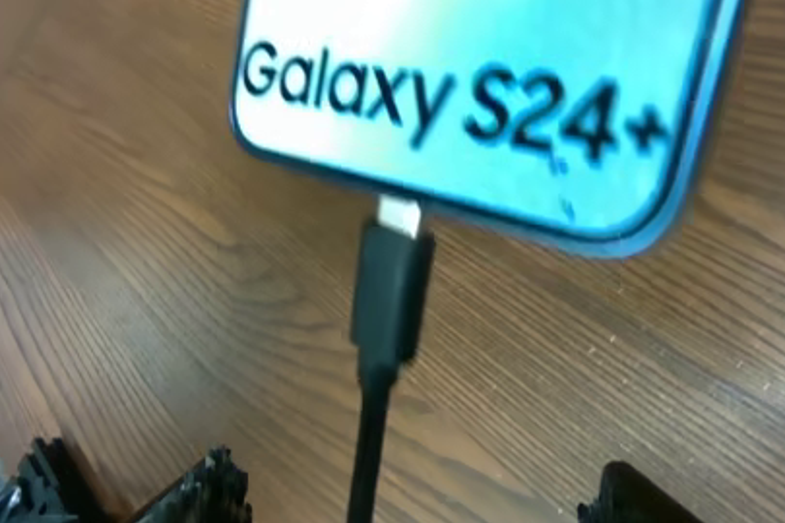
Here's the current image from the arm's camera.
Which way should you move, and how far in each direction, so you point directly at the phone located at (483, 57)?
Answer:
0.007 m right, 0.062 m up.
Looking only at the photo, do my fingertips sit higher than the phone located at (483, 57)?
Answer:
No.
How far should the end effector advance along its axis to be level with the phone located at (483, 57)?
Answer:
0.009 m.
